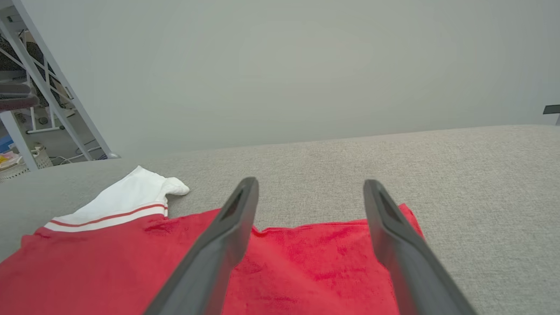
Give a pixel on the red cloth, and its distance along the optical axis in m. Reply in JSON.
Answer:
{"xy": [307, 270], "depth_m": 0.213}

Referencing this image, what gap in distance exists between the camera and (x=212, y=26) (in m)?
0.572

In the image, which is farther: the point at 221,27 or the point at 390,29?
the point at 221,27

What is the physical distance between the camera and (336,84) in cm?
58.3

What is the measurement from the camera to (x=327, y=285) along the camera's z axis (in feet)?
0.659

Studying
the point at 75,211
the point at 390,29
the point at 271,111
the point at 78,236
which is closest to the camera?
the point at 78,236

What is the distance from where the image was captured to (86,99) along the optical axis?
0.758 meters

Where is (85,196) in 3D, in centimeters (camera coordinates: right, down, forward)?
(-27.9, 5.7, 39.4)

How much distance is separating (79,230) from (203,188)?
5.79 inches

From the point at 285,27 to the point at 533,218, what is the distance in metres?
0.507

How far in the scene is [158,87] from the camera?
68.6 centimetres

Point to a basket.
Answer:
(14,171)

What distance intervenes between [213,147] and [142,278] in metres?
0.534

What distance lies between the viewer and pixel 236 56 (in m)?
0.598

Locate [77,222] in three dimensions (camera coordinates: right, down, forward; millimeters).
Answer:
(-246, 80, 333)

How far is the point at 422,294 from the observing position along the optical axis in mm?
59

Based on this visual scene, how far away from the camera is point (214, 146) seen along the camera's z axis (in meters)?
0.751

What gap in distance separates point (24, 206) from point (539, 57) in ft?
3.076

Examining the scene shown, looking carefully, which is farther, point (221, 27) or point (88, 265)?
point (221, 27)
